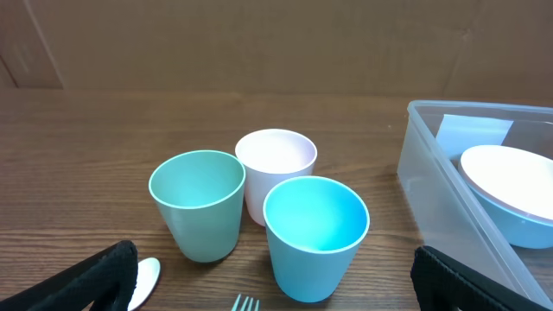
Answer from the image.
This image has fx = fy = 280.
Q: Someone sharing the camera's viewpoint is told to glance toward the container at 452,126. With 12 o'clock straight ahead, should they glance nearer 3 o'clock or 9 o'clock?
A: 3 o'clock
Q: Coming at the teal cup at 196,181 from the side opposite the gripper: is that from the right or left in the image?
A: Left
